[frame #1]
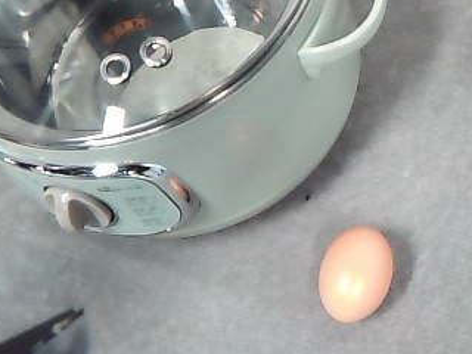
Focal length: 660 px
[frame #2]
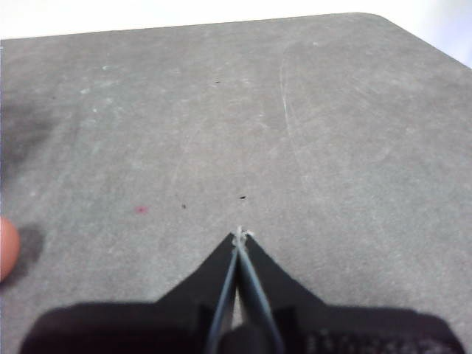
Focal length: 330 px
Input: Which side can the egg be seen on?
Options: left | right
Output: left
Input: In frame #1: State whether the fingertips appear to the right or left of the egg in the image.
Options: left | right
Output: left
